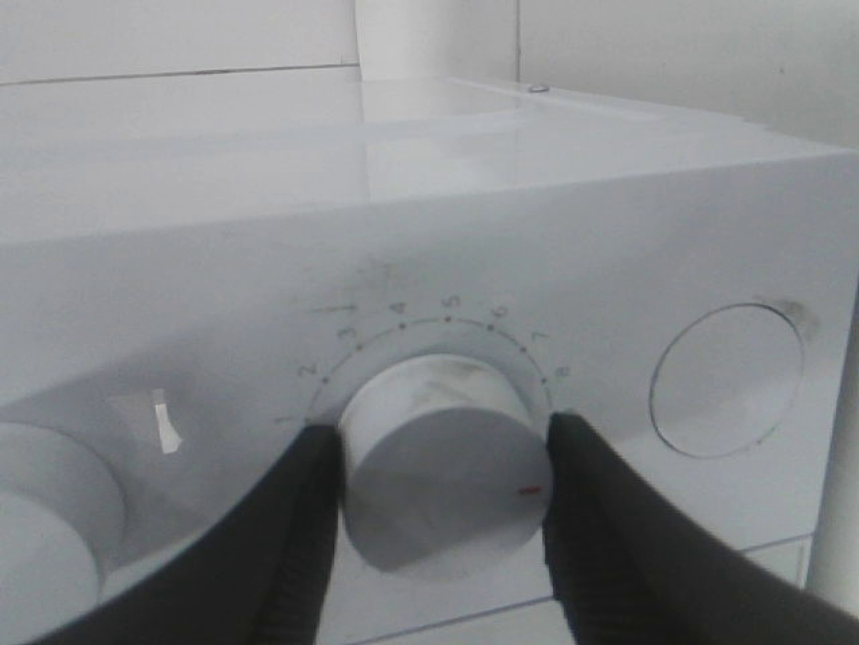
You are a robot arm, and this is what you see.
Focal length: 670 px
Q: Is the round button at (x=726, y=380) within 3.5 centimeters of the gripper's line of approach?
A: No.
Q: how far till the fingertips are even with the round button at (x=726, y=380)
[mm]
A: About 18 millimeters.
